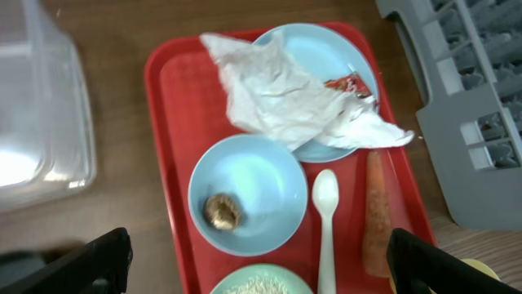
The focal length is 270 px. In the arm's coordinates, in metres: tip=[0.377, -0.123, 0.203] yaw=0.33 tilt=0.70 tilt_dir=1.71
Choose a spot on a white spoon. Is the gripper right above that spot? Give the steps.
White spoon: pixel (325, 190)
Where the gripper would land: (231, 220)
Gap right in the picture ~ 0.110 m
Gap up in the picture ~ 0.034 m
Picture right, in the arm's axes = (cos(yaw), sin(yaw)) = (cos(0.33), sin(0.33)) = (0.946, 0.324)
Picture up, in the arm's axes = (-sin(yaw), cos(yaw)) = (-0.324, 0.946)
Move = gap right * picture right + gap up * picture up = 0.110 * (0.946, 0.324) + 0.034 * (-0.324, 0.946) = (0.093, 0.068) m
Goal = tip + move = (0.377, -0.123) + (0.093, 0.068) = (0.470, -0.055) m
Length of the move = sqrt(0.093**2 + 0.068**2) = 0.115 m
Lined up (within 0.02 m)? 0.115 >= 0.02, so no
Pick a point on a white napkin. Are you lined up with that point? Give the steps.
White napkin: pixel (283, 105)
Where the gripper would land: (231, 220)
Gap right in the picture ~ 0.052 m
Gap up in the picture ~ 0.125 m
Picture right, in the arm's axes = (cos(yaw), sin(yaw)) = (cos(0.33), sin(0.33)) = (0.946, 0.324)
Picture up, in the arm's axes = (-sin(yaw), cos(yaw)) = (-0.324, 0.946)
Move = gap right * picture right + gap up * picture up = 0.052 * (0.946, 0.324) + 0.125 * (-0.324, 0.946) = (0.009, 0.135) m
Goal = tip + move = (0.377, -0.123) + (0.009, 0.135) = (0.386, 0.012) m
Length of the move = sqrt(0.009**2 + 0.135**2) = 0.135 m
Lined up (within 0.02 m)? 0.135 >= 0.02, so no
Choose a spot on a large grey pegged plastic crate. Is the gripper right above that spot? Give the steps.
Large grey pegged plastic crate: pixel (461, 33)
Where the gripper would land: (231, 220)
Gap right in the picture ~ 0.253 m
Gap up in the picture ~ 0.212 m
Picture right, in the arm's axes = (cos(yaw), sin(yaw)) = (cos(0.33), sin(0.33)) = (0.946, 0.324)
Picture up, in the arm's axes = (-sin(yaw), cos(yaw)) = (-0.324, 0.946)
Move = gap right * picture right + gap up * picture up = 0.253 * (0.946, 0.324) + 0.212 * (-0.324, 0.946) = (0.171, 0.283) m
Goal = tip + move = (0.377, -0.123) + (0.171, 0.283) = (0.548, 0.160) m
Length of the move = sqrt(0.171**2 + 0.283**2) = 0.331 m
Lined up (within 0.02 m)? 0.331 >= 0.02, so no
